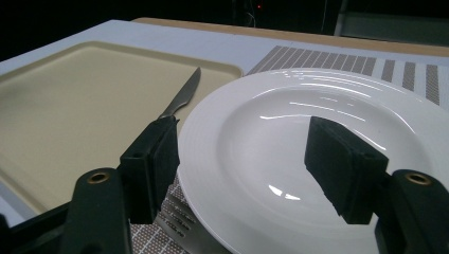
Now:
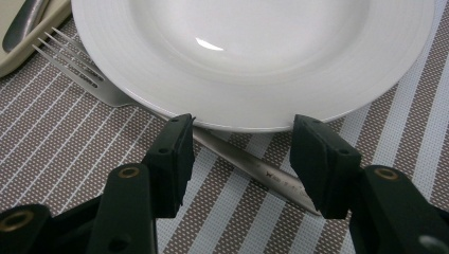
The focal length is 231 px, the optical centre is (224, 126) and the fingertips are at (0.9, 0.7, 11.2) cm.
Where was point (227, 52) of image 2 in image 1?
[304, 201]
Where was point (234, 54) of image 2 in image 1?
[312, 203]
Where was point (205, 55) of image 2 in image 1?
[281, 202]
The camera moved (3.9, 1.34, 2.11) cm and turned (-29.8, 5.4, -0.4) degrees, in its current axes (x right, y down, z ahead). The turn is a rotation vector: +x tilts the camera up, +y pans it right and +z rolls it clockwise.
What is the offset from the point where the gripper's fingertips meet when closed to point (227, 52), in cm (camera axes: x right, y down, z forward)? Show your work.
In image 1: (304, 201)
Lens distortion: small
Corrected for the turn = (304, 201) rotated by (29.8, -5.4, 0.4) degrees = (278, 78)
Disparity in x = 278 - 227 = 51 px
Pixels from centre = 278 - 224 = 54 px
Depth = (focal length * move right - pixels from centre * move ahead) / disparity = (231 * 3.9 - 54 * 2.11) / 51 = (900.9 - 113.94) / 51 = 786.96 / 51 = 15.4 cm
Right of the camera = (x - centre x) * depth / focal length = (227 - 224) * 15.4 / 231 = 0.2 cm
Down from the camera = (y - centre y) * depth / focal length = (52 - 126) * 15.4 / 231 = -4.9 cm
Offset = (right, down, depth) - fingertips = (0.2, -4.9, 15.4) - (0.9, 0.7, 11.2) = (-0.7, -5.6, 4.2) cm
Would the fingertips close on that exact spot? no
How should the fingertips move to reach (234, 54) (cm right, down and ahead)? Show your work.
In image 1: (312, 203)
Lens distortion: small
Corrected for the turn = (312, 203) rotated by (29.8, -5.4, 0.4) degrees = (285, 80)
Disparity in x = 285 - 234 = 51 px
Pixels from centre = 285 - 224 = 61 px
Depth = (focal length * move right - pixels from centre * move ahead) / disparity = (231 * 3.9 - 61 * 2.11) / 51 = (900.9 - 128.71) / 51 = 772.19 / 51 = 15.1 cm
Right of the camera = (x - centre x) * depth / focal length = (234 - 224) * 15.1 / 231 = 0.7 cm
Down from the camera = (y - centre y) * depth / focal length = (54 - 126) * 15.1 / 231 = -4.7 cm
Offset = (right, down, depth) - fingertips = (0.7, -4.7, 15.1) - (0.9, 0.7, 11.2) = (-0.2, -5.4, 3.9) cm
Would the fingertips close on that exact spot? no
